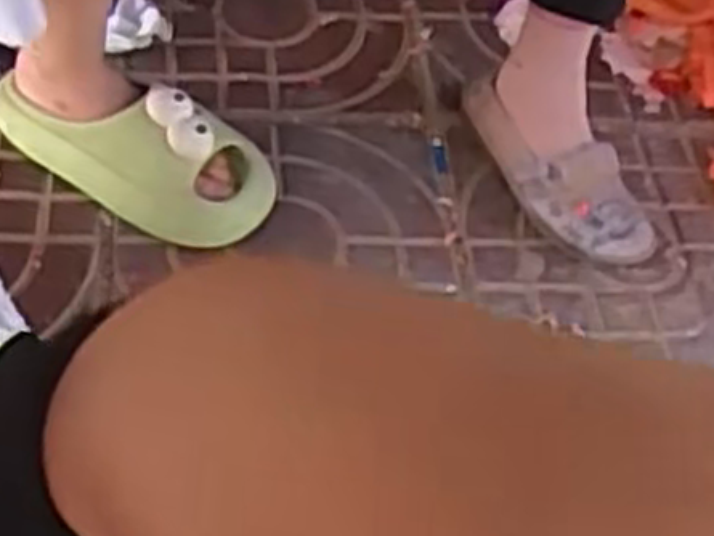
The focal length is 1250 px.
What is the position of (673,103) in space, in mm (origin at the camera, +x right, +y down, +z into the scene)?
(322, -169, 1297)

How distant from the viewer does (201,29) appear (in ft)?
3.998

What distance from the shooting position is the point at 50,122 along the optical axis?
3.484ft

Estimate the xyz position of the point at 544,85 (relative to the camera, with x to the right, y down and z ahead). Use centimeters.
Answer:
(17.2, -16.8, 115.7)

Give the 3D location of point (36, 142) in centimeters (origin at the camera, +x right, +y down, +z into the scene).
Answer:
(-28.0, -10.9, 107.3)

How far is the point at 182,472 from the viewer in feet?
0.530

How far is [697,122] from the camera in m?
1.286

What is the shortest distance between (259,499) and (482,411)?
0.030 metres

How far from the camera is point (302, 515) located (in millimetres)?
150

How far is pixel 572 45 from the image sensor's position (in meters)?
1.110

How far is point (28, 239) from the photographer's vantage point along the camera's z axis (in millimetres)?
1034

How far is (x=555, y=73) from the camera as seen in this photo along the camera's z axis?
3.750 feet

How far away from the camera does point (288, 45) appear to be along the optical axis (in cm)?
124.5
